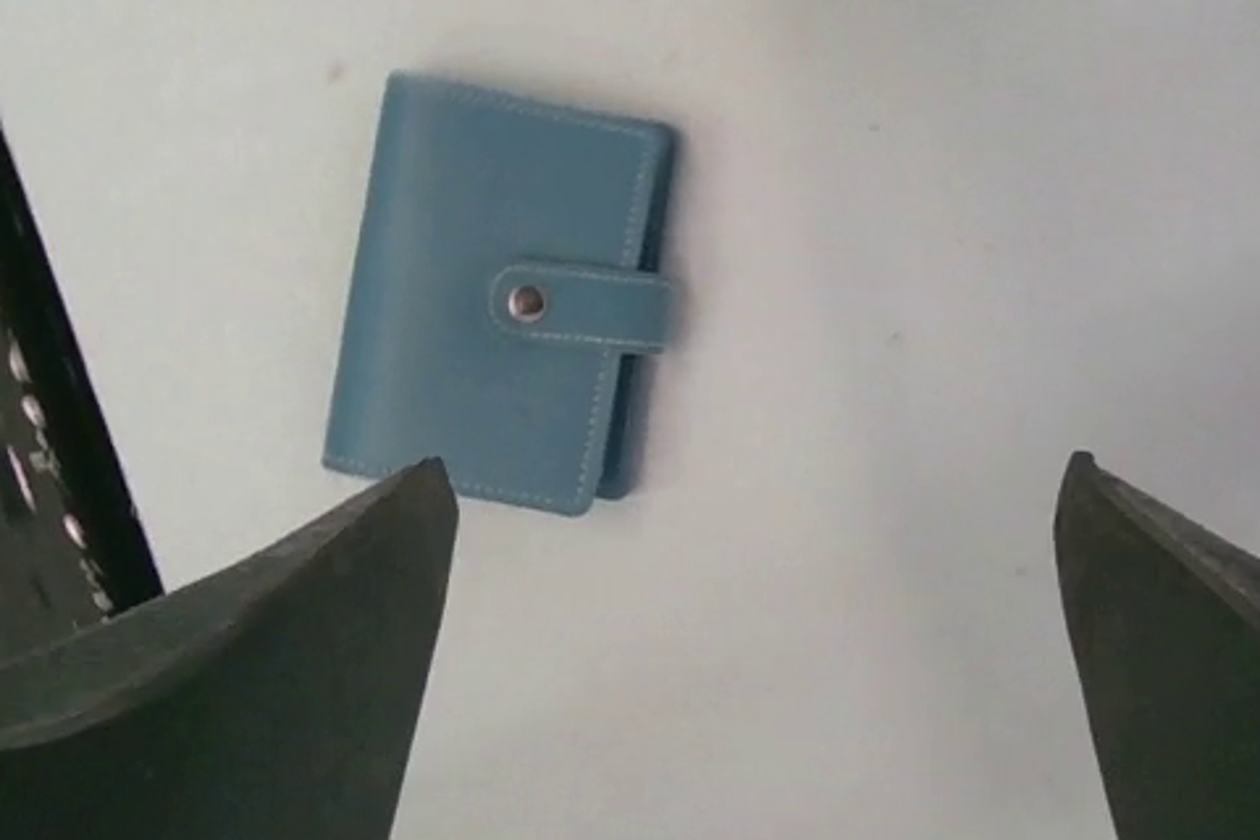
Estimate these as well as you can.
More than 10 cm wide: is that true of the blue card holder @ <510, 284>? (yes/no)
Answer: No.
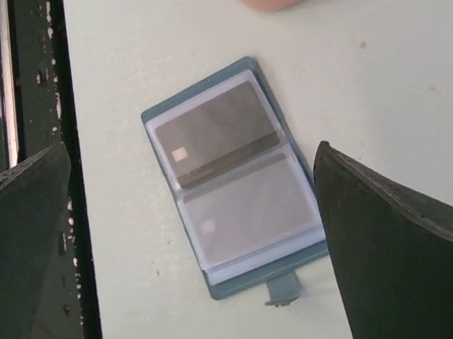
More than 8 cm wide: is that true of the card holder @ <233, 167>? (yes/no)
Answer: Yes.
